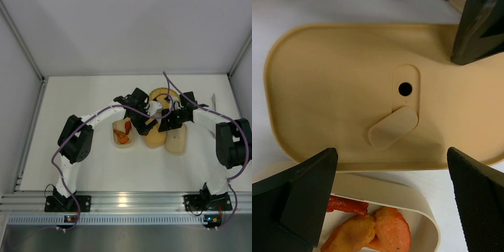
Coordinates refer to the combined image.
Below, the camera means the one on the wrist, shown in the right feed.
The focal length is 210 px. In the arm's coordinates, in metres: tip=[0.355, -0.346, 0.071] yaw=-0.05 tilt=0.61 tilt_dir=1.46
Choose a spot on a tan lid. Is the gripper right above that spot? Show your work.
Tan lid: pixel (349, 89)
Spot straight below the gripper: (390, 150)
Error right in the picture ≈ -0.027 m
Error up in the picture ≈ 0.046 m
Picture right, in the arm's axes = (cos(yaw), sin(yaw)) = (cos(-0.05), sin(-0.05)) = (0.999, -0.050)
Picture up, in the arm's axes = (-sin(yaw), cos(yaw)) = (0.050, 0.999)
Move = error right · picture right + error up · picture up = -0.027 · (0.999, -0.050) + 0.046 · (0.050, 0.999) = (-0.025, 0.047) m
Target = tip + move = (0.355, -0.346) + (-0.025, 0.047) = (0.330, -0.299) m
Length of the move = √((-0.025)² + 0.047²) = 0.053 m
Lined up (within 0.02 m)? 0.053 ≥ 0.02, so no
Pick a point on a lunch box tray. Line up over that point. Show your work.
Lunch box tray: pixel (420, 202)
Spot straight below the gripper: (390, 150)
Error right in the picture ≈ 0.029 m
Error up in the picture ≈ -0.063 m
Picture right, in the arm's axes = (cos(yaw), sin(yaw)) = (cos(-0.05), sin(-0.05)) = (0.999, -0.050)
Picture up, in the arm's axes = (-sin(yaw), cos(yaw)) = (0.050, 0.999)
Move = error right · picture right + error up · picture up = 0.029 · (0.999, -0.050) + (-0.063) · (0.050, 0.999) = (0.026, -0.064) m
Target = tip + move = (0.355, -0.346) + (0.026, -0.064) = (0.381, -0.410) m
Length of the move = √(0.026² + (-0.064)²) = 0.069 m
Lined up already (within 0.02 m)? 0.069 ≥ 0.02, so no
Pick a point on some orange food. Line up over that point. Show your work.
Orange food: pixel (370, 231)
Spot straight below the gripper: (390, 150)
Error right in the picture ≈ -0.018 m
Error up in the picture ≈ -0.094 m
Picture right, in the arm's axes = (cos(yaw), sin(yaw)) = (cos(-0.05), sin(-0.05)) = (0.999, -0.050)
Picture up, in the arm's axes = (-sin(yaw), cos(yaw)) = (0.050, 0.999)
Move = error right · picture right + error up · picture up = -0.018 · (0.999, -0.050) + (-0.094) · (0.050, 0.999) = (-0.023, -0.093) m
Target = tip + move = (0.355, -0.346) + (-0.023, -0.093) = (0.332, -0.439) m
Length of the move = √((-0.023)² + (-0.093)²) = 0.096 m
Lined up already (within 0.02 m)? 0.096 ≥ 0.02, so no
